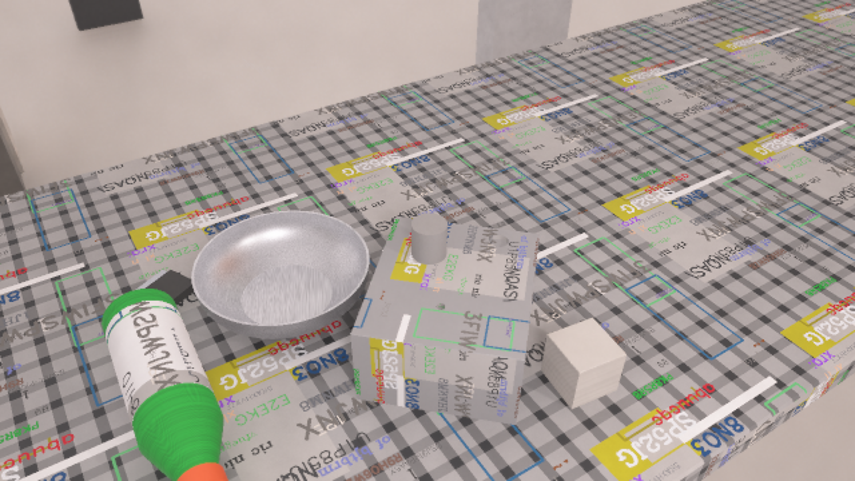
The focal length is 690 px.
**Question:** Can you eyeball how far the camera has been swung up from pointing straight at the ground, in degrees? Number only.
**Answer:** 51

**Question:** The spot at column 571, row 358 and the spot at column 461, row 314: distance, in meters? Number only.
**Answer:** 0.083

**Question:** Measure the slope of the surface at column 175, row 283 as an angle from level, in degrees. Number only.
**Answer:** 1

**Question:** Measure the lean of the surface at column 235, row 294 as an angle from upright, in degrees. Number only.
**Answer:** 67

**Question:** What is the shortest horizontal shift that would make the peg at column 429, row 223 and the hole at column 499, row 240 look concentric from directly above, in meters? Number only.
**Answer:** 0.057

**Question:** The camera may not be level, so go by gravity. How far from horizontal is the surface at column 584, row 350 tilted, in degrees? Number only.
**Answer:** 0

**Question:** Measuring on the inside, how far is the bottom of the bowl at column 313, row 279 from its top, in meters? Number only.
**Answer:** 0.036

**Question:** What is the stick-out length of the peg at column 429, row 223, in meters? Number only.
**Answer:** 0.028

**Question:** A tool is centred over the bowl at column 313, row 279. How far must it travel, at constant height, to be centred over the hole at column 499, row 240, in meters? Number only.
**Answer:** 0.173

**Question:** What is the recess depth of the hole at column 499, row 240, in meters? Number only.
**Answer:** 0.004

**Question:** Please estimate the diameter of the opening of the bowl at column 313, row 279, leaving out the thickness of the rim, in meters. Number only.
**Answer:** 0.137

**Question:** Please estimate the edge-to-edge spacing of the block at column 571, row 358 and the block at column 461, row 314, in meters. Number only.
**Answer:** 0.014

